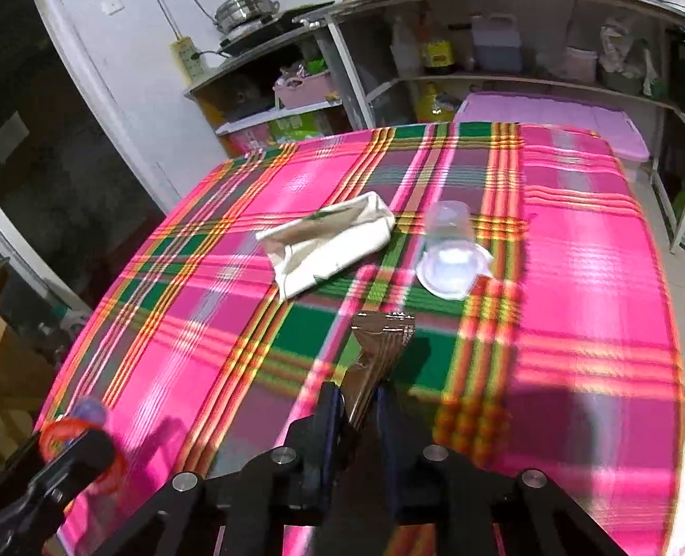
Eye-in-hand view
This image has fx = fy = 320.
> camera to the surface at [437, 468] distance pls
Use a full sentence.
Relative to the camera, the surface at [437, 468] sits at a depth of 0.066 m.
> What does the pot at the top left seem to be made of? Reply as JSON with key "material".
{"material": "metal"}
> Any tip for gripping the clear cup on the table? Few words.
Grip gently so it doesn't crush.
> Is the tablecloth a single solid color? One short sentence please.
No, it has a multicolored plaid pattern.
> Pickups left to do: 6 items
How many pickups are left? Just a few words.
6 items
